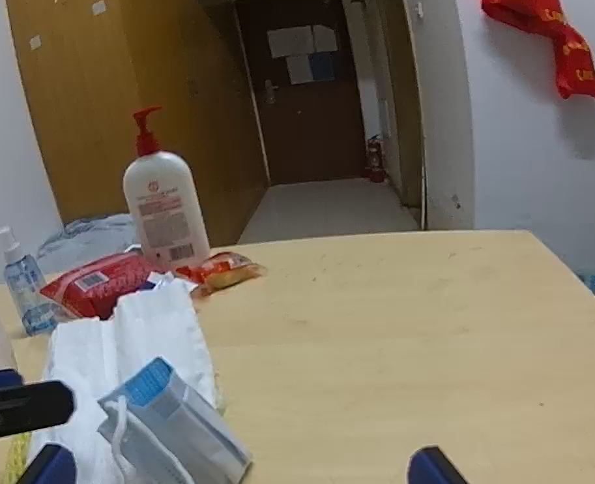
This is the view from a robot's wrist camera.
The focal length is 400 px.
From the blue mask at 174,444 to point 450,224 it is 1913 mm.
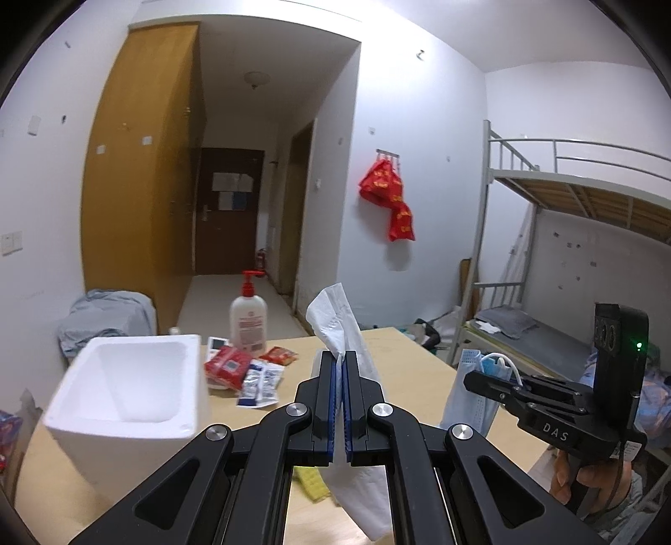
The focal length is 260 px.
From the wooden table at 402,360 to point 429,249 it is 1730 mm.
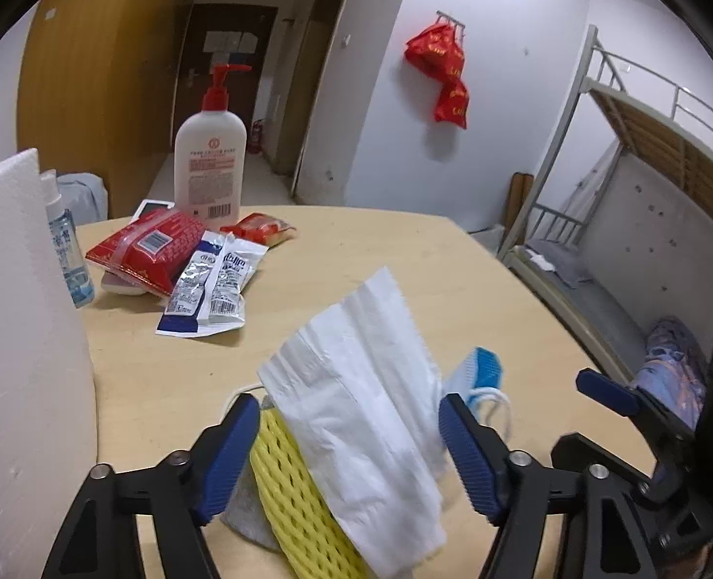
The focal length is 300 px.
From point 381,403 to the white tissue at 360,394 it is 15 mm.
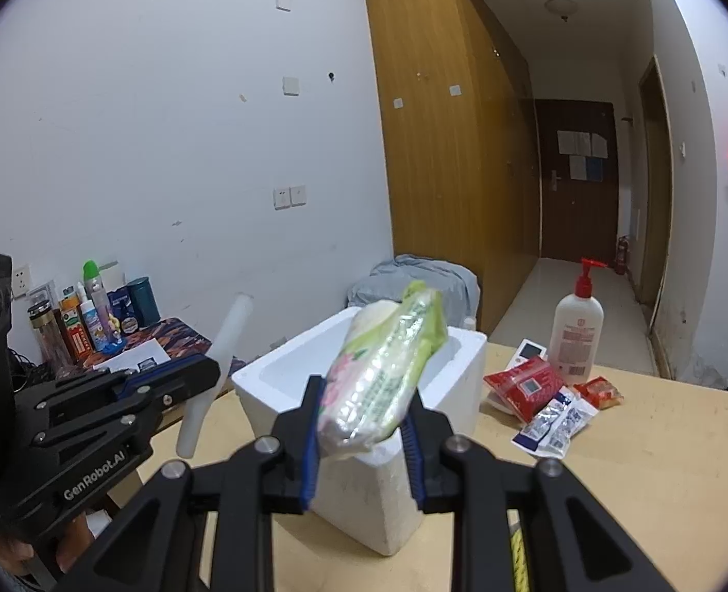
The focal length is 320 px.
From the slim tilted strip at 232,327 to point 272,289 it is 1185 mm.
